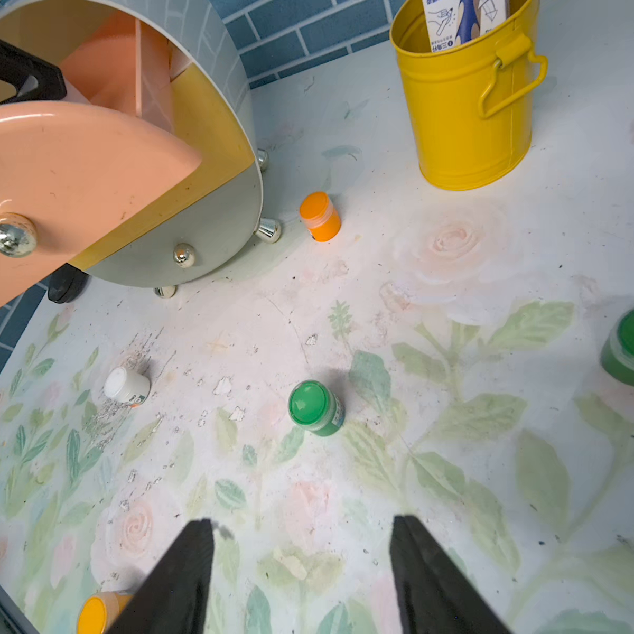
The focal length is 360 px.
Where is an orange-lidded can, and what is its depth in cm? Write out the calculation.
Location: (320, 216)
Edges: (308, 196), (331, 237)
Apparent span = √((331 − 308)² + (237 − 196)²) = 47 px
Physical span ≈ 4.4 cm
Depth = focal length × physical span ÷ apparent span = 360 × 4.4 ÷ 47 = 33.7 cm
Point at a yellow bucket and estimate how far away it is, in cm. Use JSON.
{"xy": [468, 86], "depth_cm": 24.2}
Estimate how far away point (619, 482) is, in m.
0.194
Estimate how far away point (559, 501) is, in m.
0.202
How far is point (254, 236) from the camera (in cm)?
42.9
